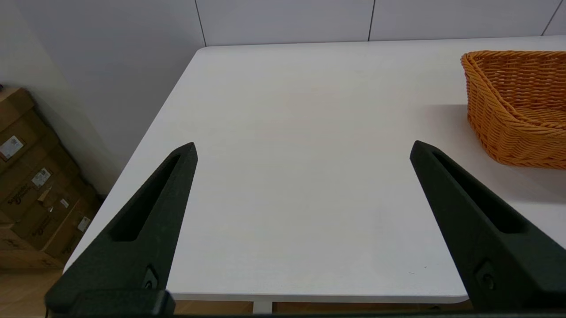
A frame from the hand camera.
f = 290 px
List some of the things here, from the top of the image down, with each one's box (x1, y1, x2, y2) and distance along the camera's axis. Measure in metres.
- brown wicker basket: [461, 51, 566, 169]; 0.453 m
- brown cardboard box: [0, 87, 34, 132]; 0.797 m
- brown cardboard box: [0, 110, 48, 173]; 0.820 m
- brown cardboard box: [0, 130, 59, 203]; 0.816 m
- brown cardboard box: [0, 145, 79, 223]; 0.958 m
- brown cardboard box: [0, 177, 85, 250]; 0.898 m
- brown cardboard box: [44, 186, 98, 264]; 0.990 m
- brown cardboard box: [0, 250, 64, 269]; 0.931 m

